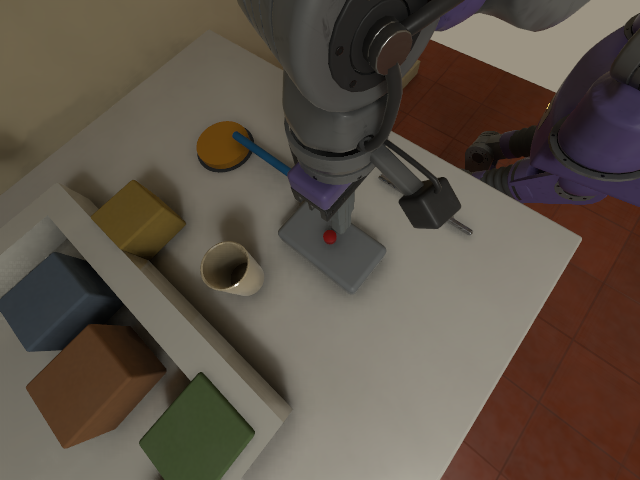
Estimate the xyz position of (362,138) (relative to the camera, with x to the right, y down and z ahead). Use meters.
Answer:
(0.024, -0.056, 0.150)

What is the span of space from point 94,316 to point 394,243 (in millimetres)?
423

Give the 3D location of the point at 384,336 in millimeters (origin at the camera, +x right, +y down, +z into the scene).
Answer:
(84, 125, 350)

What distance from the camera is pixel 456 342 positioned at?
340 millimetres

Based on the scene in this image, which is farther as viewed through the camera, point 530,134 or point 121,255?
point 530,134

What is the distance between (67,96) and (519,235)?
2.706ft

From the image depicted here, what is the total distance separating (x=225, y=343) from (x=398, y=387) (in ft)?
0.74

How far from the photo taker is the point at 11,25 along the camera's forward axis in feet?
1.37

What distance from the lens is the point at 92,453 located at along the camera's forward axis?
1.082 ft

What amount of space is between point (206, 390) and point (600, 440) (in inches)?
57.76

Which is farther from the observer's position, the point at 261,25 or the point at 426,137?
the point at 426,137

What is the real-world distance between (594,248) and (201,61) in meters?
1.68

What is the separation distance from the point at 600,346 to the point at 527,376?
327mm

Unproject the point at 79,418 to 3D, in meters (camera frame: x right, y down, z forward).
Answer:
(-0.254, 0.188, 0.284)

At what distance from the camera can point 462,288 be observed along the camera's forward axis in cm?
36.2

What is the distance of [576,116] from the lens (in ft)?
1.51

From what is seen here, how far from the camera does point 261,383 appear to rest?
1.073 ft

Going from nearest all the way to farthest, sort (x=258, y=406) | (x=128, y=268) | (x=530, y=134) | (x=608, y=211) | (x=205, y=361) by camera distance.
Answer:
(x=258, y=406)
(x=205, y=361)
(x=128, y=268)
(x=530, y=134)
(x=608, y=211)

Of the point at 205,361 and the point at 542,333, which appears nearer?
the point at 205,361

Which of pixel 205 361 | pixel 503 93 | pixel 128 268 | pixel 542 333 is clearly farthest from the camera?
pixel 503 93

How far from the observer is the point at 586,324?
1122 millimetres

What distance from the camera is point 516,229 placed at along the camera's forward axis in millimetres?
383

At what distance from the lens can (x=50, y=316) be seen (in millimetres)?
326
